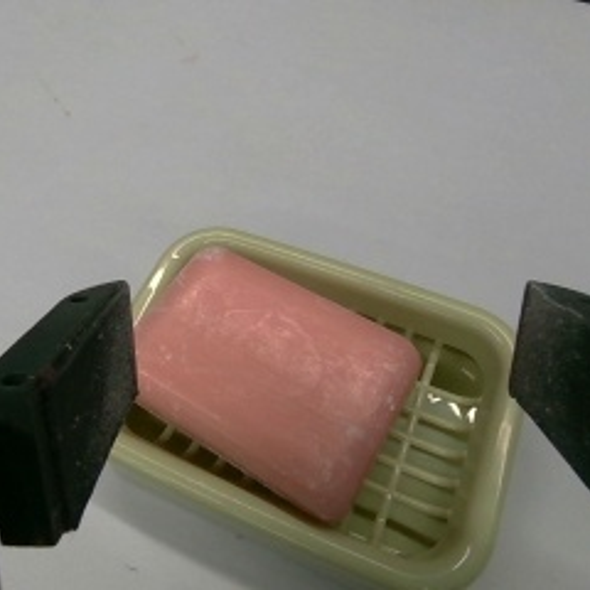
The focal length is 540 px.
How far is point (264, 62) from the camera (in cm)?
27.8
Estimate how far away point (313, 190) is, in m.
0.23
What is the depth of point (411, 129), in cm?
24.7
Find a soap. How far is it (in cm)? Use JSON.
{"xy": [279, 377], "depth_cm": 14.3}
